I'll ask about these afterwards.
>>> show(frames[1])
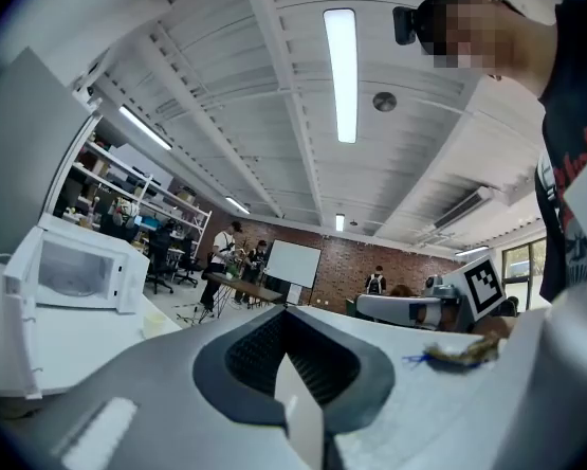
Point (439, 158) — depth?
4.4 feet
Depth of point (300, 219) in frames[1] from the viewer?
17.0 feet
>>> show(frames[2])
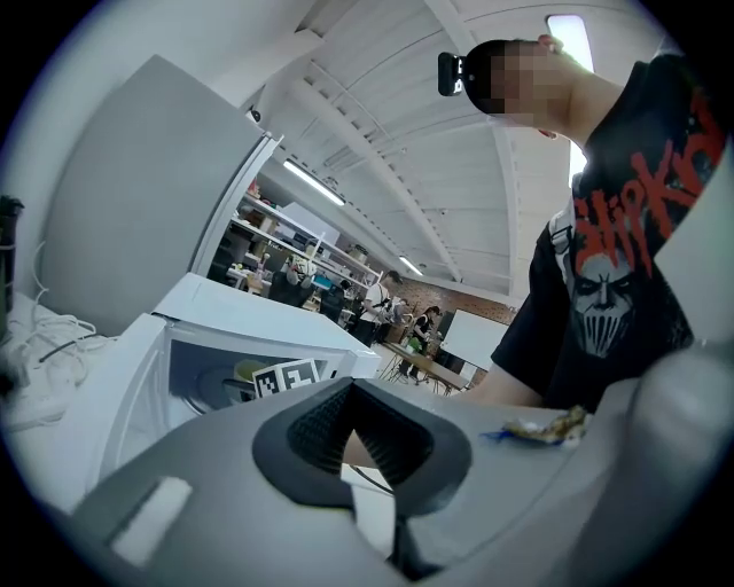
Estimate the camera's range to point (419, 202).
8.6 feet
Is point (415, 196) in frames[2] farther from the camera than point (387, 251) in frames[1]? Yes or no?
no
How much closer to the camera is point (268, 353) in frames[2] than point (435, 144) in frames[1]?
3.6 feet
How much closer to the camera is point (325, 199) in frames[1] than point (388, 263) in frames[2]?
4.4 feet
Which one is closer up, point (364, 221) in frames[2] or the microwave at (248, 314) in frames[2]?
the microwave at (248, 314) in frames[2]
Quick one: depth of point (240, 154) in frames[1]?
9.4 feet
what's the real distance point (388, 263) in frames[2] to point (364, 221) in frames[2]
5.2 feet
